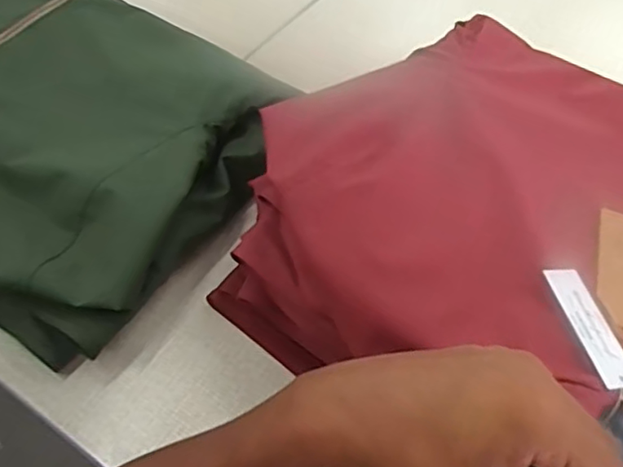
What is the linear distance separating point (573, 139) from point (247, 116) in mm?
302

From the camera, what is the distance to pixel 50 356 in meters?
0.50

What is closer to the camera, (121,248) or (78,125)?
(121,248)

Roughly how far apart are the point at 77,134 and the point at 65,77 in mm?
66

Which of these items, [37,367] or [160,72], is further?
[160,72]

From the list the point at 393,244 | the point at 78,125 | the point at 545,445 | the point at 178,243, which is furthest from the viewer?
the point at 78,125

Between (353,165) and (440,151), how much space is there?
0.225ft

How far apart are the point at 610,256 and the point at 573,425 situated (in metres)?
0.25

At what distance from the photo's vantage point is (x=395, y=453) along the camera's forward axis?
242 millimetres

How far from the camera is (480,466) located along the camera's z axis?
0.23 m

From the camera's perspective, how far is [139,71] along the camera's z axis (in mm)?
697

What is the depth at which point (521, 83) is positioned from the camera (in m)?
0.51

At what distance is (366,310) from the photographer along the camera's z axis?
1.343ft

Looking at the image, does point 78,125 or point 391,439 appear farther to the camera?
point 78,125

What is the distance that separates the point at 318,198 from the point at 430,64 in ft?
0.63

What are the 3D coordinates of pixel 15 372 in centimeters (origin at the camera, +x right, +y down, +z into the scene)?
(-24.4, 11.2, 49.4)

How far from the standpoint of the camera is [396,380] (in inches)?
10.08

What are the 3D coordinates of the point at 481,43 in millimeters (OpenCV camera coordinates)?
(159, -179, 540)

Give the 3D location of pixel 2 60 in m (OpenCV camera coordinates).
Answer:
(-0.343, -0.194, 0.636)

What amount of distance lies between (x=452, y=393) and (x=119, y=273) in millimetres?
314

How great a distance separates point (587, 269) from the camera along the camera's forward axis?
43.3 centimetres

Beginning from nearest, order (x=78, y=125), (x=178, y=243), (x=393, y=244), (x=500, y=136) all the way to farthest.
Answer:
(x=393, y=244)
(x=500, y=136)
(x=178, y=243)
(x=78, y=125)

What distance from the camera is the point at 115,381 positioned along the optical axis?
494 millimetres
